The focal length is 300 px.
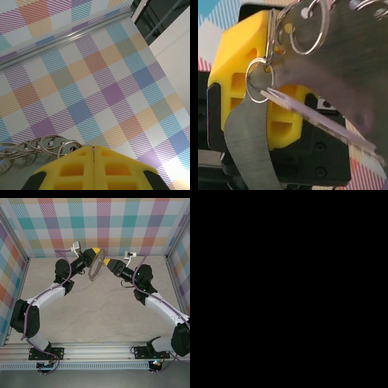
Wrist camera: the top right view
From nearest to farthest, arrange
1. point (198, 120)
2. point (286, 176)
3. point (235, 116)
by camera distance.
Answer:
point (235, 116), point (286, 176), point (198, 120)

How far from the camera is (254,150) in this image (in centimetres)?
14.1

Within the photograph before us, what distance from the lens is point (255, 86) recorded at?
130 mm

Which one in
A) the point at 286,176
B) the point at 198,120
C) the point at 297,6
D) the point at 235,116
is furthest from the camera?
the point at 198,120

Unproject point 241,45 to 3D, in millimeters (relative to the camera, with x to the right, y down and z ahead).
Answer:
(-21, -21, 125)

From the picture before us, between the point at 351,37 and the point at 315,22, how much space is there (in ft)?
0.047

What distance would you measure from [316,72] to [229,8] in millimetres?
680

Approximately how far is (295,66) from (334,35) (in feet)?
0.068

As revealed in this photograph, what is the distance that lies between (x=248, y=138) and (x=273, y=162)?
0.027m

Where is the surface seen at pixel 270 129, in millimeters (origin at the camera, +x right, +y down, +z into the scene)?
(-10, 16, 144)

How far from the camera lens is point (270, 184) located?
145 mm

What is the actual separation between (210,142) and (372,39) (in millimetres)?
92

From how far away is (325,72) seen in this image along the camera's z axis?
0.383 ft

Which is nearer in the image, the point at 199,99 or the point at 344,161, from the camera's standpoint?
the point at 344,161

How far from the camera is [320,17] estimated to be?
4.34 inches

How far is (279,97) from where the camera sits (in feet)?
0.418

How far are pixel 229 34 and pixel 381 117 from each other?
0.079 m

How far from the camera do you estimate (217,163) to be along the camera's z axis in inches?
6.90

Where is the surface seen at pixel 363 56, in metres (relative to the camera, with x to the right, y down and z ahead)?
(0.026, -0.015, 0.111)

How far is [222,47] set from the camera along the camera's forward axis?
0.140 metres

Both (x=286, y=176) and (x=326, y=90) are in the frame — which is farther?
(x=286, y=176)

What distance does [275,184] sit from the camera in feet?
0.477
